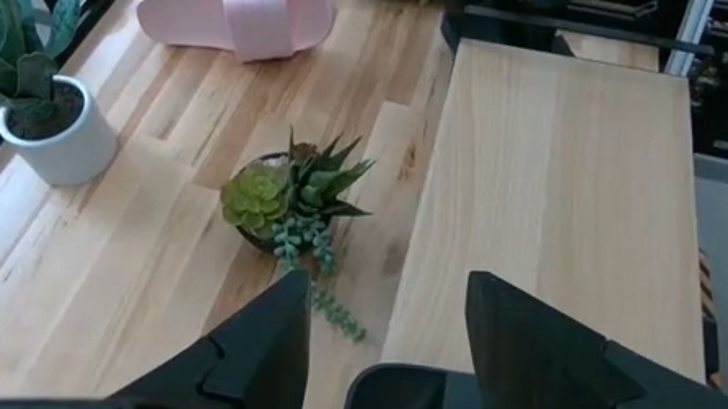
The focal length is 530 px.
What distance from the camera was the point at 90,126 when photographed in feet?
1.774

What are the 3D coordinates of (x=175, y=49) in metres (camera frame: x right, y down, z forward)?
(-0.248, -0.203, 0.683)

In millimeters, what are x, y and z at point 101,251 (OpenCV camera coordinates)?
(-270, 49, 534)

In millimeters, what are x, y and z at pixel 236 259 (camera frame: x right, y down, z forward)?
(-129, 56, 532)

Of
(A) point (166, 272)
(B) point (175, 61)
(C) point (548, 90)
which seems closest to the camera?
(C) point (548, 90)

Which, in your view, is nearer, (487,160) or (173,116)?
(487,160)

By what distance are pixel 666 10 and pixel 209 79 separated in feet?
1.902

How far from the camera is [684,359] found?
1.125 feet

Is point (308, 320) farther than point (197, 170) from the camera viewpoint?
No

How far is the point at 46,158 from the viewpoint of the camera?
529 mm

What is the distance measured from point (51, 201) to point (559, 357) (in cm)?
61.6

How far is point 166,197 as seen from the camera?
56.8 cm

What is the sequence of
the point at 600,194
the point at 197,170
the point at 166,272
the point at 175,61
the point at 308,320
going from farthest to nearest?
the point at 175,61
the point at 197,170
the point at 166,272
the point at 600,194
the point at 308,320

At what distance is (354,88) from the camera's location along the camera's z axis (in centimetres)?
65.3

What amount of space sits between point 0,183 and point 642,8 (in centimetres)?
82.4

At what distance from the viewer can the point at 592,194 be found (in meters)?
0.406

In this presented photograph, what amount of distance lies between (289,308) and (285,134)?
54.4 cm

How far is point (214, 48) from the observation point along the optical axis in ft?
2.247

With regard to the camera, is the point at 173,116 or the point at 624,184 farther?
the point at 173,116

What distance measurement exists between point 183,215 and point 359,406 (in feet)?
1.110

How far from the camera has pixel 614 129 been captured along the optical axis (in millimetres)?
437

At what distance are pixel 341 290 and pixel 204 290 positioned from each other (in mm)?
135

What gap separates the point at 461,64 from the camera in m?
0.472
